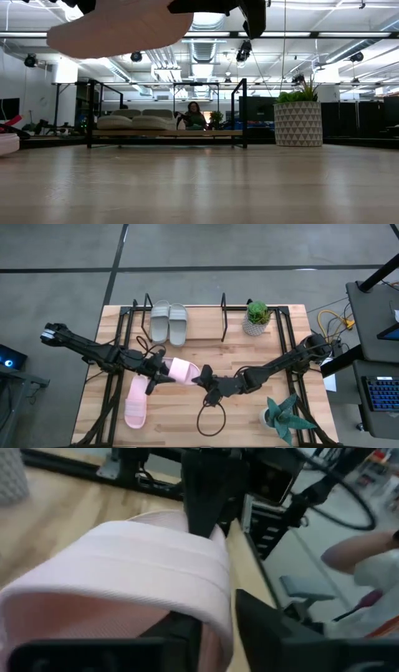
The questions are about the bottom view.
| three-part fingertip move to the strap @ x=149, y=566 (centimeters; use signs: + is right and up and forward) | [-3, 2, -1] |
